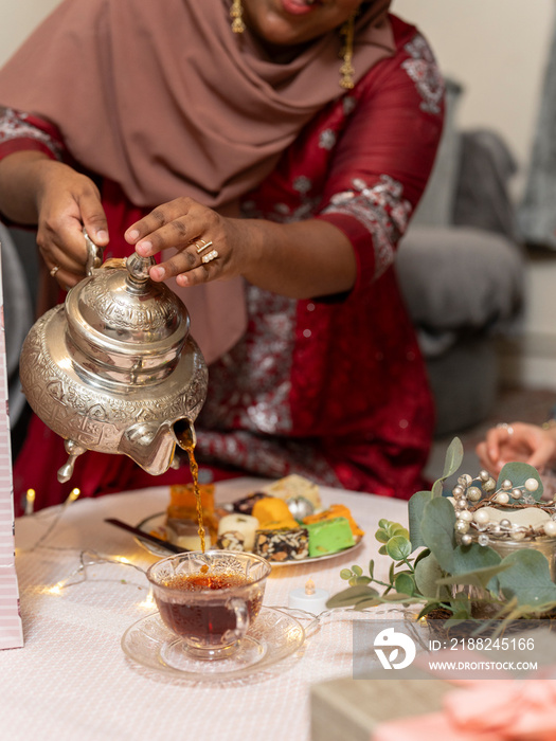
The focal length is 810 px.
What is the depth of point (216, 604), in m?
0.649
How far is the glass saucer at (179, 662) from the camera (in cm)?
66.9
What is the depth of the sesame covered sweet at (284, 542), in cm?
85.9
